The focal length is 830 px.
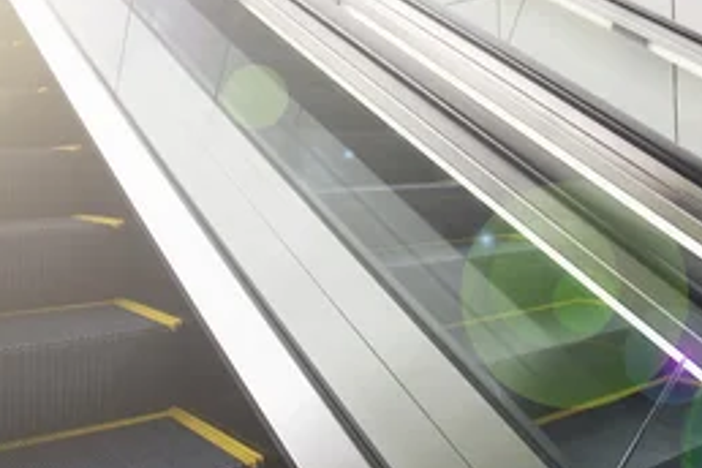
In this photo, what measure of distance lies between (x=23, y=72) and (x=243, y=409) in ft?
5.81

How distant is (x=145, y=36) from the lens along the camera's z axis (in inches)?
93.9

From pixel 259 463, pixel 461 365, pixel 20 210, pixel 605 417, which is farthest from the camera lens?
pixel 20 210

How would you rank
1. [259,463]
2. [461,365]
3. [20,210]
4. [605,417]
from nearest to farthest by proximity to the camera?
[605,417] → [461,365] → [259,463] → [20,210]

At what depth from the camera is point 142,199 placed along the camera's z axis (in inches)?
82.9

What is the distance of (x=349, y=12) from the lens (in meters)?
1.65

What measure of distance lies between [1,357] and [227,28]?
97 centimetres

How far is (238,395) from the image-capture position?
179 cm

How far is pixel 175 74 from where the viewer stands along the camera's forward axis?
223 cm

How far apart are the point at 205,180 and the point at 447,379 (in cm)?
92

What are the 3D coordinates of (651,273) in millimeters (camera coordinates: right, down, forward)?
(359, 45, 992)

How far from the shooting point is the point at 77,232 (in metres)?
2.00

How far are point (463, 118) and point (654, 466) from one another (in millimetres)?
588

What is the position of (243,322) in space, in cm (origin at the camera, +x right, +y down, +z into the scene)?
(-23, 18, 177)

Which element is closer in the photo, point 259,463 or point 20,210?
point 259,463

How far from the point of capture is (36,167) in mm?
2267

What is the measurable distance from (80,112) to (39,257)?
658 mm

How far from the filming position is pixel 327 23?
1653 millimetres

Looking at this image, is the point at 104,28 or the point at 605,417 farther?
the point at 104,28

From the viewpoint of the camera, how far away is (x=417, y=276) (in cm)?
144

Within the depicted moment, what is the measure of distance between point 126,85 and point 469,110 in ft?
4.56

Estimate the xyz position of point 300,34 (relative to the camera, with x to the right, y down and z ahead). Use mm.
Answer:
(-107, -425, 1712)
